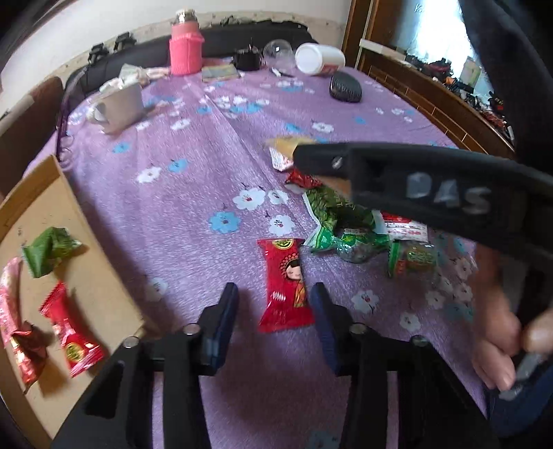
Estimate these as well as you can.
Prompt: What's the camera's distance to the surface at (314,394)? Use cm. A rough figure will do.
Response: About 10 cm.

Prompt: Distance, the surface at (238,238) to the surface at (171,180)? Use cm. A rough figure will do.
Response: About 9 cm.

Prompt: I'm trying to figure out if the surface at (354,340) or the surface at (183,72) is closer to the camera. Which?
Response: The surface at (354,340).

